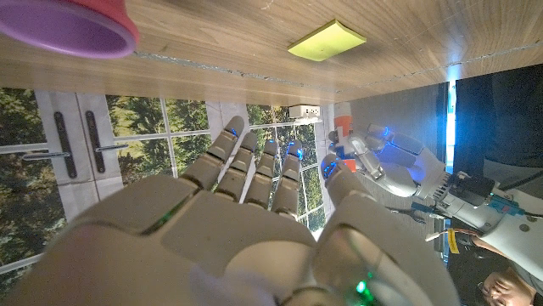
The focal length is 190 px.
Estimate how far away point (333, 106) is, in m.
0.948
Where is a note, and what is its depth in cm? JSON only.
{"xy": [327, 42], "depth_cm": 25.2}
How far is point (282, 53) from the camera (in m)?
0.286
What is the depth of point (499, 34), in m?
0.284
